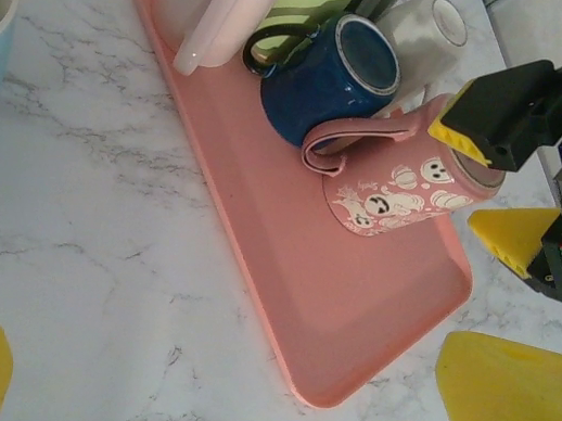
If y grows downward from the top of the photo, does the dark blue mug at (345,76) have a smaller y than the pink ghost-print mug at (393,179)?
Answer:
yes
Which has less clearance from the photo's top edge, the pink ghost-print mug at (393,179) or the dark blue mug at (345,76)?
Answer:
the dark blue mug
